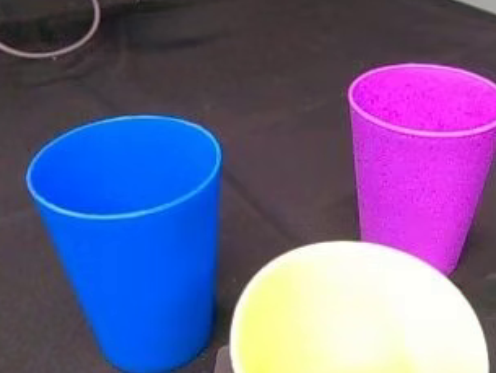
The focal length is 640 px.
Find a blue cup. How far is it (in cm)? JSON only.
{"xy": [129, 236], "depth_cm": 19.1}
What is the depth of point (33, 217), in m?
0.321
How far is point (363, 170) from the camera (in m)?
0.262
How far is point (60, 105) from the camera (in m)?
0.421
